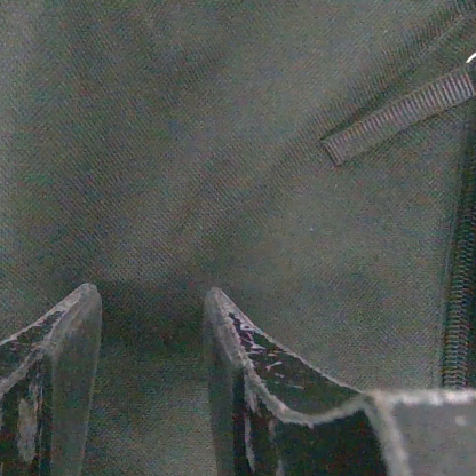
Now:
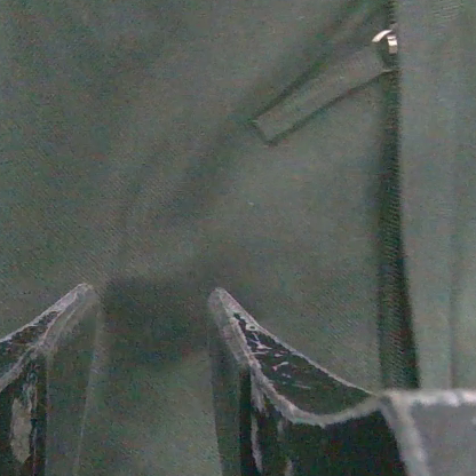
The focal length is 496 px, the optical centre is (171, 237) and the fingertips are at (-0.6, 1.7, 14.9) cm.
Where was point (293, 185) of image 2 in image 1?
[361, 210]
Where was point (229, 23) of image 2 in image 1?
[306, 33]
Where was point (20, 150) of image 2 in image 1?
[70, 164]
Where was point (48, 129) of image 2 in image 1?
[102, 143]
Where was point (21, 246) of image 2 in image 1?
[66, 262]
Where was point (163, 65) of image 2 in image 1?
[228, 77]
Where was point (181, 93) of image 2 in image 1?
[247, 108]
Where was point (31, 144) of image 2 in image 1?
[82, 158]
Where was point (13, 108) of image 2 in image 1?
[65, 120]
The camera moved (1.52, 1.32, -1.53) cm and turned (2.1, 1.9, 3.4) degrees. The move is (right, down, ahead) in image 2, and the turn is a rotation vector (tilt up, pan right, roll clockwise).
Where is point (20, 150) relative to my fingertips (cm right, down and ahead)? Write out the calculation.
In image 1: (70, 164)
Lens distortion: small
Without the rotation = (70, 164) rotated by (-2.1, -1.9, -3.4) degrees = (50, 189)
Shift in y = 189 - 150 = 39 px
Pixels from centre = 189 - 237 = -48 px
Depth = (focal length * move down - pixels from centre * move ahead) / shift = (496 * 1.32 - (-48) * (-1.53)) / 39 = (654.72 - 73.44) / 39 = 581.28 / 39 = 14.9 cm
Right of the camera = (x - centre x) * depth / focal length = (20 - 171) * 14.9 / 496 = -4.5 cm
Down from the camera = (y - centre y) * depth / focal length = (150 - 237) * 14.9 / 496 = -2.6 cm
Offset = (right, down, depth) - fingertips = (-4.5, -2.6, 14.9) - (-0.6, 1.7, 14.9) = (-3.9, -4.3, 0.0) cm
Would the fingertips close on that exact spot? no
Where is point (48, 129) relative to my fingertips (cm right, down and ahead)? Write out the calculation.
In image 1: (102, 143)
Lens distortion: small
Without the rotation = (102, 143) rotated by (-2.1, -1.9, -3.4) degrees = (81, 166)
Shift in y = 166 - 129 = 37 px
Pixels from centre = 166 - 237 = -71 px
Depth = (focal length * move down - pixels from centre * move ahead) / shift = (496 * 1.32 - (-71) * (-1.53)) / 37 = (654.72 - 108.63) / 37 = 546.09 / 37 = 14.8 cm
Right of the camera = (x - centre x) * depth / focal length = (48 - 171) * 14.8 / 496 = -3.7 cm
Down from the camera = (y - centre y) * depth / focal length = (129 - 237) * 14.8 / 496 = -3.2 cm
Offset = (right, down, depth) - fingertips = (-3.7, -3.2, 14.8) - (-0.6, 1.7, 14.9) = (-3.1, -4.9, -0.1) cm
Would the fingertips close on that exact spot? no
